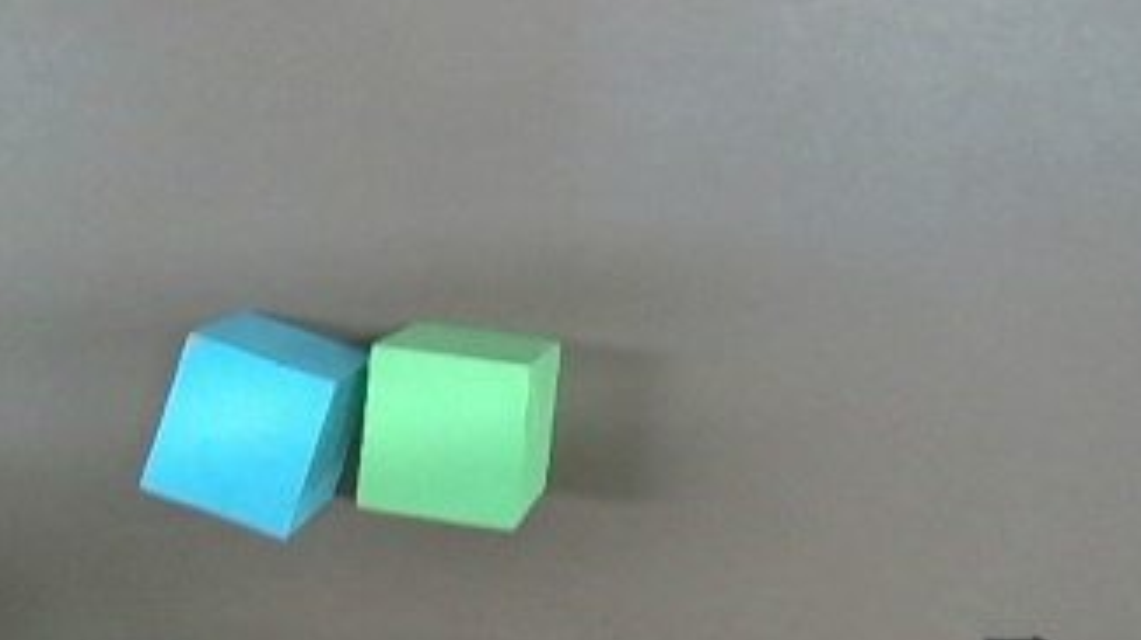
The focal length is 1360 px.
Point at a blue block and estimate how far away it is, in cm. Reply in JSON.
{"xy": [267, 393], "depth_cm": 49.1}
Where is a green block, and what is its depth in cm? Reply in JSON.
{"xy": [453, 445], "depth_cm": 48.6}
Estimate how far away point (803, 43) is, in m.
0.534
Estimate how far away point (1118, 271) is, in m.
0.528
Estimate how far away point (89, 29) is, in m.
0.551
